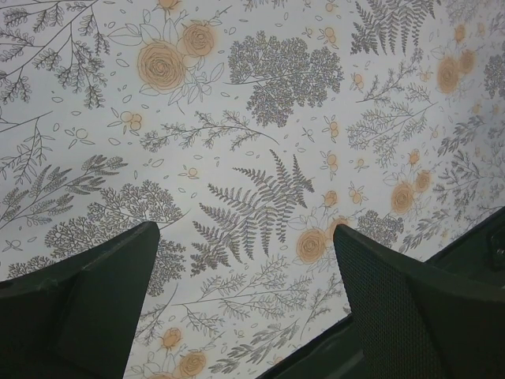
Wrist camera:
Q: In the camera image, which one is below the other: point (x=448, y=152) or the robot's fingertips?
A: the robot's fingertips
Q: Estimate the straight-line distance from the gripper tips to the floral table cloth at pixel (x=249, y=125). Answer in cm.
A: 16.9 cm
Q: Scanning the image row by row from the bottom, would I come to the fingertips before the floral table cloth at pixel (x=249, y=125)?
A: yes
